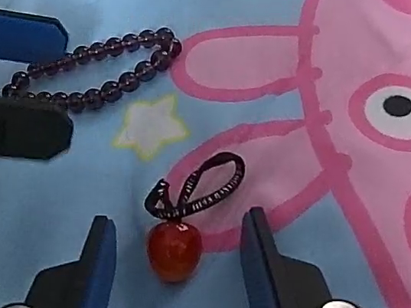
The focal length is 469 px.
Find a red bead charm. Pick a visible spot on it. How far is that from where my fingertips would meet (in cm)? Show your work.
Where the fingertips would meet: at (180, 241), depth ≈ 12.9 cm
Red bead charm: at (174, 253), depth ≈ 11.8 cm
Ahead = object depth - fingertip depth = 11.8 - 12.9 = -1.1 cm
Right of the fingertips ≈ -0.2 cm
Down from the fingertips ≈ 0.0 cm
Straight-line distance = √(ahead² + right² + down²) = √((-1.1)² + (-0.2)² + 0.0²) = 1.1 cm
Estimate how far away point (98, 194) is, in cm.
14.6
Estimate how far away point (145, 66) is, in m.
0.176
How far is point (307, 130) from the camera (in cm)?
14.5
